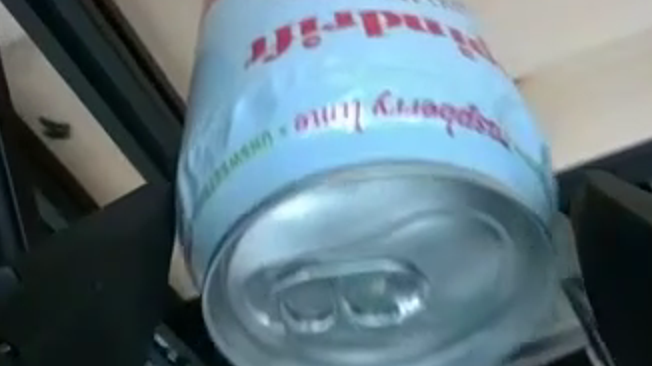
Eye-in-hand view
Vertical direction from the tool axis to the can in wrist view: Up
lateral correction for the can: 4 mm to the left
